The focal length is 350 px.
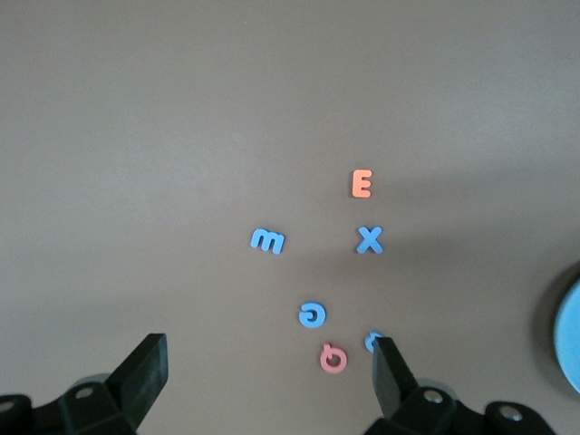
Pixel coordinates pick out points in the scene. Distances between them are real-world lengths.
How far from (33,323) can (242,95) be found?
0.397 meters

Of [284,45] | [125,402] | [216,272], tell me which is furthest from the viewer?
[216,272]

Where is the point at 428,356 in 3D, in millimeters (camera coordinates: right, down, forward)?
(171, 170, 440)

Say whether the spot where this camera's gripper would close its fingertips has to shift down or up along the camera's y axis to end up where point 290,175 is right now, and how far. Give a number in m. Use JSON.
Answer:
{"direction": "up", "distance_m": 0.117}

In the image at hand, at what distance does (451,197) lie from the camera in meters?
0.415

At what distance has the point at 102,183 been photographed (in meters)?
0.426

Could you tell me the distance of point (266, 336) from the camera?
443 millimetres

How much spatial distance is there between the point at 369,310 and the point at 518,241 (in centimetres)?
19.7

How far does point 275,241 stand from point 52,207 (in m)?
0.281

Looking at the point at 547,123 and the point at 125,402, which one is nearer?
the point at 125,402

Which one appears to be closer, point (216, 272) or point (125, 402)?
point (125, 402)

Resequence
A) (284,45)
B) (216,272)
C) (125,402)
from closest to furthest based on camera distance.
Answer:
(125,402) → (284,45) → (216,272)

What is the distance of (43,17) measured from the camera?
0.405 meters

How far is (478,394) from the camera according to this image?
17.46 inches

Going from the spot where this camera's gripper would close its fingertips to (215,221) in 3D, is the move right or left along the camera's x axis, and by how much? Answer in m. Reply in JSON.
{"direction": "left", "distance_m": 0.084}

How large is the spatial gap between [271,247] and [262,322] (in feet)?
0.314

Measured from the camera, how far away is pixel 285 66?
1.322ft

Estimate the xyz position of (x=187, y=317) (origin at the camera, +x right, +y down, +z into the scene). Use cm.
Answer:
(-13.4, 12.2, 44.3)

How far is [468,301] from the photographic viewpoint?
0.429 metres

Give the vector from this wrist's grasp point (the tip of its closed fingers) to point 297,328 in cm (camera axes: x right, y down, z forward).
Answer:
(1.7, 7.2, 27.6)

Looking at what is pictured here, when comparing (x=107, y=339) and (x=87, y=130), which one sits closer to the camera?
(x=87, y=130)

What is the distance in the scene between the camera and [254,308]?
1.441 ft

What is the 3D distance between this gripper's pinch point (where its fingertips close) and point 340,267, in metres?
0.274

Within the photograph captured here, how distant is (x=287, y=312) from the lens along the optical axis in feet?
1.438

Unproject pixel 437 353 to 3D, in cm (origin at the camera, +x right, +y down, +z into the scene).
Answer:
(18.2, 16.7, 43.9)

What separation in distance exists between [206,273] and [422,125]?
0.314 m

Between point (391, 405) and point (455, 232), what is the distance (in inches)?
13.43
